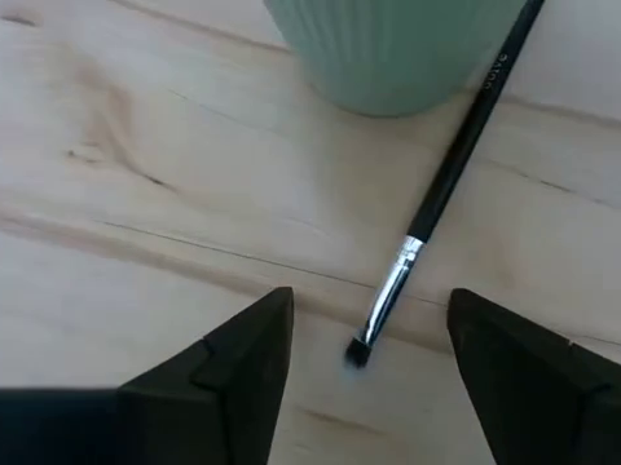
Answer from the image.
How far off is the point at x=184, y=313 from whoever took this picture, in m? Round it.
Somewhere near 0.11 meters.
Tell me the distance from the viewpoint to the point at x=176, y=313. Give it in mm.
Its depth is about 114 millimeters.
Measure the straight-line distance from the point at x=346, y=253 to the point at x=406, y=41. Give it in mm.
I get 54 millimeters.
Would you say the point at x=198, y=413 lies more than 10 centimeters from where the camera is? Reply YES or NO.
NO.
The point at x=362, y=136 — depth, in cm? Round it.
11 centimeters.
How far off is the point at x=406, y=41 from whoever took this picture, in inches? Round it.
About 3 inches.
